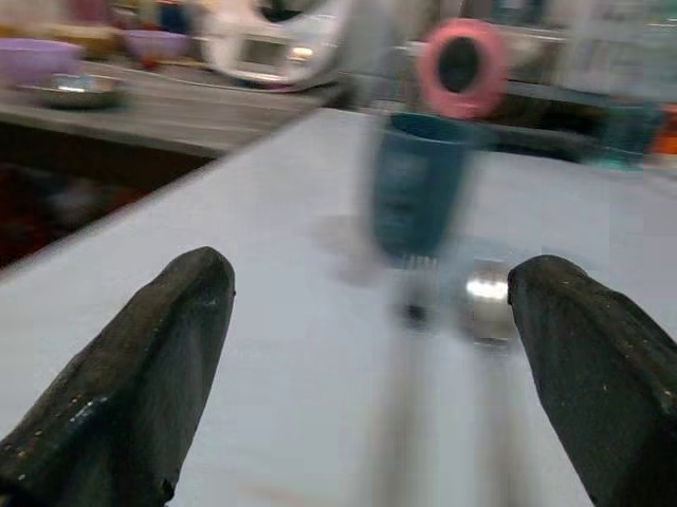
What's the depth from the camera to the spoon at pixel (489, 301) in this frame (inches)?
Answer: 9.6 in
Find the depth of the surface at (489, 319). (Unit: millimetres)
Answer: 233 mm
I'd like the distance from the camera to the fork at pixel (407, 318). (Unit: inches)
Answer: 9.3 in
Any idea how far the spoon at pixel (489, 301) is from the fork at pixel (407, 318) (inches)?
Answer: 1.9 in
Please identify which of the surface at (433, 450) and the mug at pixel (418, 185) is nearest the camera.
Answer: the surface at (433, 450)
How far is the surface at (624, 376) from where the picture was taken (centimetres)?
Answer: 6.4 cm
